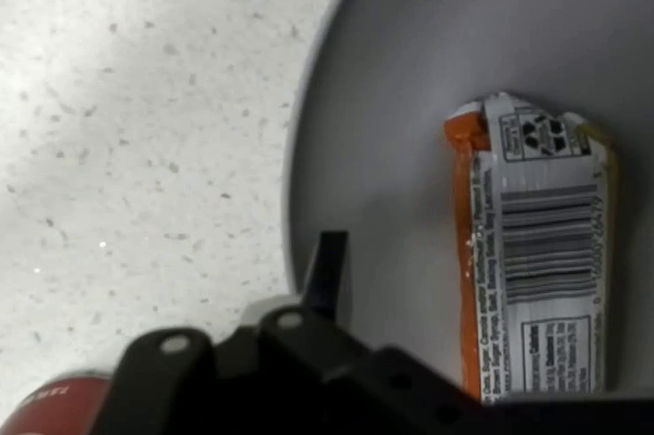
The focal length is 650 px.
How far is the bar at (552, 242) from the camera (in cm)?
17.2
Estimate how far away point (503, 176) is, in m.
0.166
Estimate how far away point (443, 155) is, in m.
0.189
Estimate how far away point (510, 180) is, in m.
0.166
